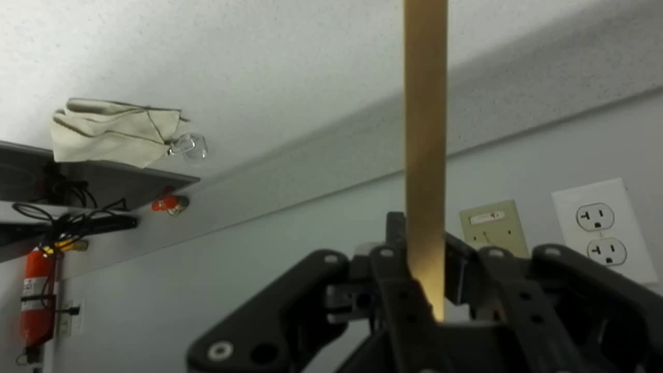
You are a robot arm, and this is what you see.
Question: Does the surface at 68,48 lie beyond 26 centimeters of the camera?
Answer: yes

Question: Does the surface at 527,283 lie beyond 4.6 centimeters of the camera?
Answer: yes

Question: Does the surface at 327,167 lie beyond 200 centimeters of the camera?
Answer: no

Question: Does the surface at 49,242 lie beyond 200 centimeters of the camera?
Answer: no

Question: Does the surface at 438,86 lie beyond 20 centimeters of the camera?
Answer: no

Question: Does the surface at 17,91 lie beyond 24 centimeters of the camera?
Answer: yes

